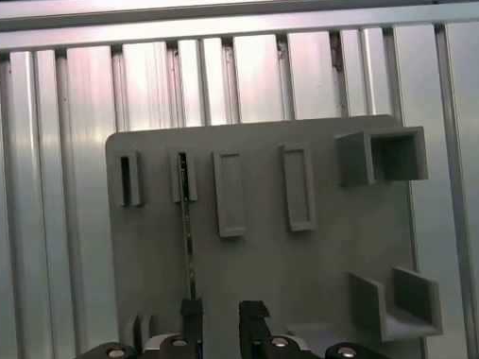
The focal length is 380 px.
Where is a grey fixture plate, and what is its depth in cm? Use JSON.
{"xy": [250, 256], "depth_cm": 25.6}
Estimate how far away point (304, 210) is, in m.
0.250
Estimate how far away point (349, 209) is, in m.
0.260
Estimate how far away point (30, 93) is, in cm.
26.4
